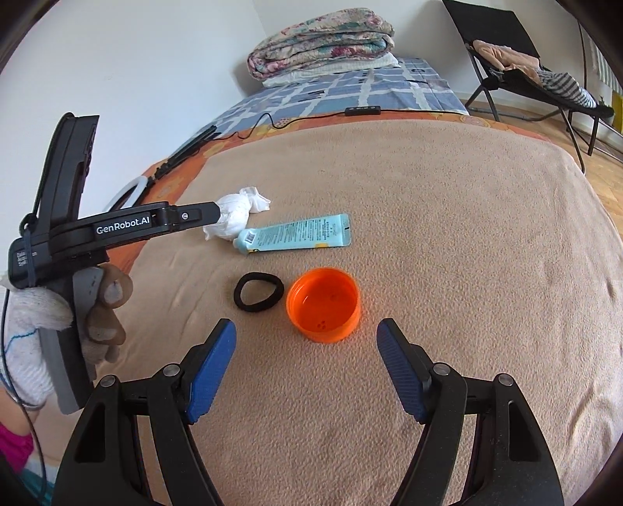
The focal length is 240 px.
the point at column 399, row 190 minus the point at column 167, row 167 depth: -29.2 cm
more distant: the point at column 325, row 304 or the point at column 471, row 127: the point at column 471, row 127
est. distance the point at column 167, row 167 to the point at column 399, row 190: 55.7 cm
